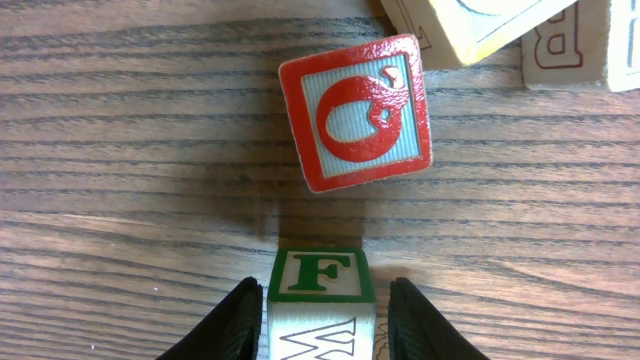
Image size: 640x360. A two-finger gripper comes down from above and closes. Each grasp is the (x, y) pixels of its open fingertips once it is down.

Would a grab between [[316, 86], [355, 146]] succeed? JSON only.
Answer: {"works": false, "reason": "too_narrow"}

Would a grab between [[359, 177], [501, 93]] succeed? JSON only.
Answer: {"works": false, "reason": "finger_hits_object"}

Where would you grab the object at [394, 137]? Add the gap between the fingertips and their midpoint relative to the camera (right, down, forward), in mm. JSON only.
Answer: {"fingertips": [[286, 38], [380, 186]], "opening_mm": 50, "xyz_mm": [4, -18, 92]}

